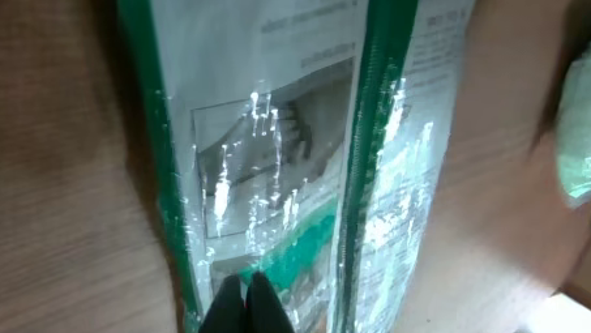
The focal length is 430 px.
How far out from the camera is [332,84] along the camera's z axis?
113mm

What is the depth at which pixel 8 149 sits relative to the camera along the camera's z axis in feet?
0.27

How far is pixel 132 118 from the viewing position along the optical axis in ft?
0.33

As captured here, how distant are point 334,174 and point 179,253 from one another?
5.3 cm

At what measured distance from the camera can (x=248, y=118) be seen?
9.8 cm

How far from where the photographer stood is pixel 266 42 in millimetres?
91

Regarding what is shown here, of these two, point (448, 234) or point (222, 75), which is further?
point (448, 234)

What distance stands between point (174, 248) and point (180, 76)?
5.0cm

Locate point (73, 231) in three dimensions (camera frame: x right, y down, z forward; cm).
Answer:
(-5.6, 1.7, 10.2)

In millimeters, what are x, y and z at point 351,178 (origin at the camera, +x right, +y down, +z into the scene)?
(18, 4, 143)

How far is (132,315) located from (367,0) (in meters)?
0.11

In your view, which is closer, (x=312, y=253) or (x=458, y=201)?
(x=312, y=253)

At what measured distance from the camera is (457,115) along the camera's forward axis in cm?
21.6

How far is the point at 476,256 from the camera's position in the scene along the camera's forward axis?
34.1 centimetres

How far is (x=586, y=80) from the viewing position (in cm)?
27.7

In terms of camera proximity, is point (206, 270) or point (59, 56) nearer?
point (59, 56)

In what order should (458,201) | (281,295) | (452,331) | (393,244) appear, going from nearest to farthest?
1. (281,295)
2. (393,244)
3. (458,201)
4. (452,331)

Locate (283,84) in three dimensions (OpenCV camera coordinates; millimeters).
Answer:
(-3, -20, 100)

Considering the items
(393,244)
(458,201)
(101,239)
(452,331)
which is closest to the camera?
(101,239)

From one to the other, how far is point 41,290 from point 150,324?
4.1 cm

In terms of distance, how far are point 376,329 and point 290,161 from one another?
14.4cm

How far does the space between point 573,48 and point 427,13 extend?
21.0 centimetres

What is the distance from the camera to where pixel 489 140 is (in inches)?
10.17
